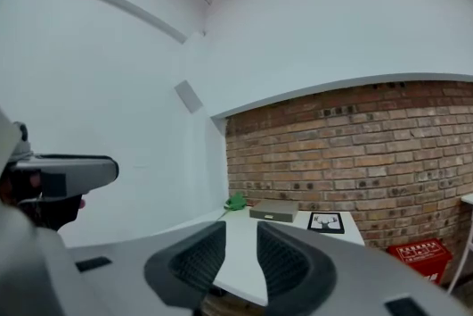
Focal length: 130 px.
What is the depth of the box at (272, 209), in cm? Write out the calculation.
True size ≈ 24.5 cm
Opposite edges: (250, 208), (297, 212)
Apparent size = √((297 - 250)² + (212 - 208)²) = 47 px
Distance = focal length · true size / apparent size = 130 · 24.5 / 47 = 67.8 cm
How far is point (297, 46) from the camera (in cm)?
62.5
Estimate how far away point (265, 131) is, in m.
0.887
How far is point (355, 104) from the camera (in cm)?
59.4
